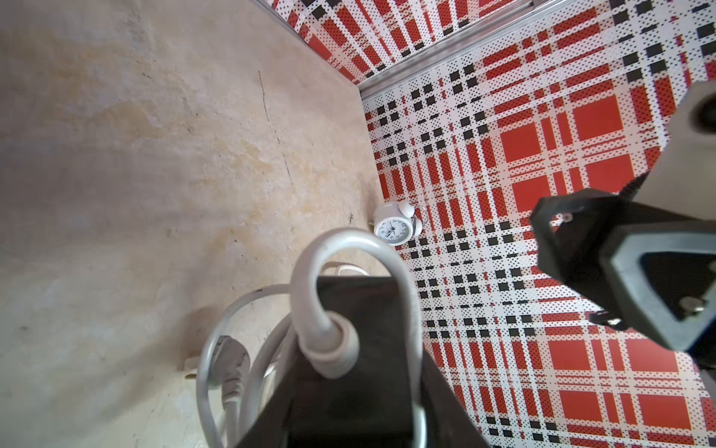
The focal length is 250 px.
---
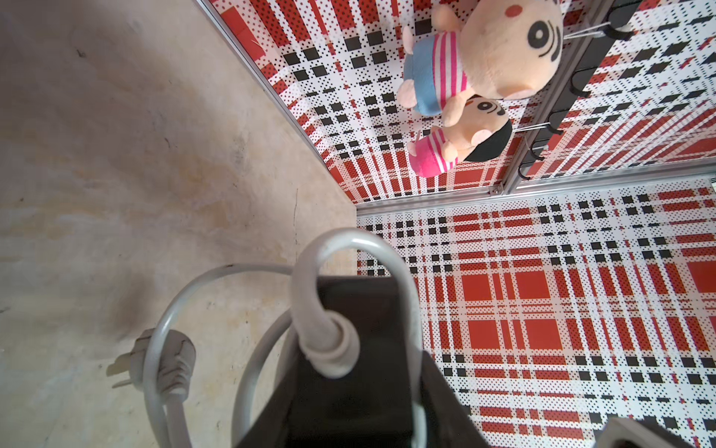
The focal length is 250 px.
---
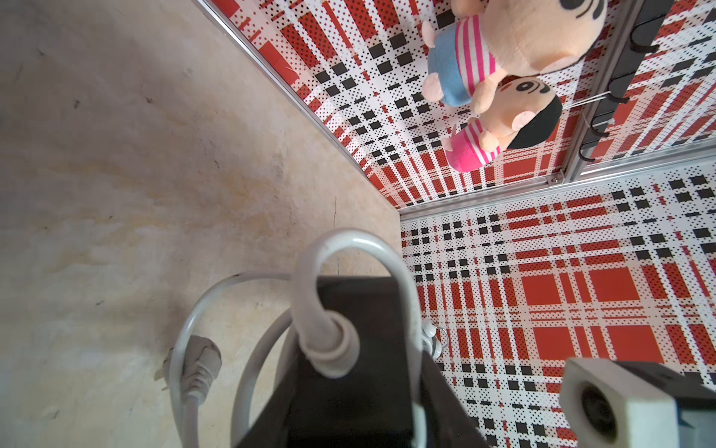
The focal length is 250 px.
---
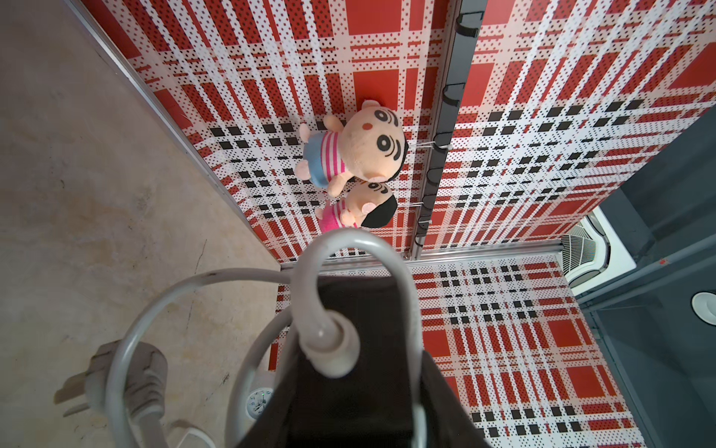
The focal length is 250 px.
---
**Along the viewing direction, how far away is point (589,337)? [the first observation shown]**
56.6 centimetres.

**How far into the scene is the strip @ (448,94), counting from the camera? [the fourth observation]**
35.3 centimetres.

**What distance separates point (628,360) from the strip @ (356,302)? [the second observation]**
85.4 centimetres.

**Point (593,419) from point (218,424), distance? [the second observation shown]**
78.5 centimetres.

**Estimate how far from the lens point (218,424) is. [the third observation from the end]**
24.4 centimetres.

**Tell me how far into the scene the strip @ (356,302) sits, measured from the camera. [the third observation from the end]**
8.0 centimetres.

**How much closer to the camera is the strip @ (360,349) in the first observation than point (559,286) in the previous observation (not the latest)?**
54.8 centimetres.

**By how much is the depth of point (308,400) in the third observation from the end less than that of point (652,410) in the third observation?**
3.1 centimetres.

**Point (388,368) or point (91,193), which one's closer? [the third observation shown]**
Point (388,368).

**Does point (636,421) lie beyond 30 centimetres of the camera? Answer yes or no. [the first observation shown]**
Yes.

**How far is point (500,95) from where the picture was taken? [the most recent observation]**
41.7 centimetres.

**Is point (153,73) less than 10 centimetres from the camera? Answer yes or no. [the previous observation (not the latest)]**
No.

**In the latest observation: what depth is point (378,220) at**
53.2 centimetres.

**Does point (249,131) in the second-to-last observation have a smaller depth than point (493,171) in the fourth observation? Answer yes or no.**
Yes.

